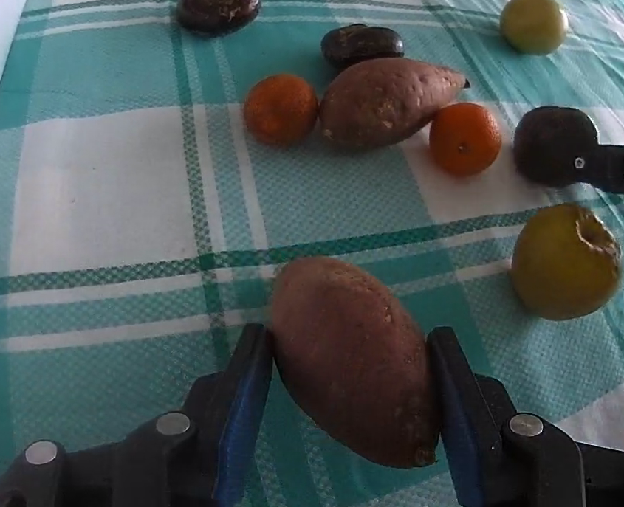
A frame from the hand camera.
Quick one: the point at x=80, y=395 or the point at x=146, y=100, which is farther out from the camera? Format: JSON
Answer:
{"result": "point at x=146, y=100"}
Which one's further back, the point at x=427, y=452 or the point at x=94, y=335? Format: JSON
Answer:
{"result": "point at x=94, y=335"}
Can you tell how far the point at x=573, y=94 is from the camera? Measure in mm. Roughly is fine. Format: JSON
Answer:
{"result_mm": 282}
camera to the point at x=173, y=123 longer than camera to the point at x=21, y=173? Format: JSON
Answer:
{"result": true}
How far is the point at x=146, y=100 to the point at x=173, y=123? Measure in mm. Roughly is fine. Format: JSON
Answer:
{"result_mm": 20}
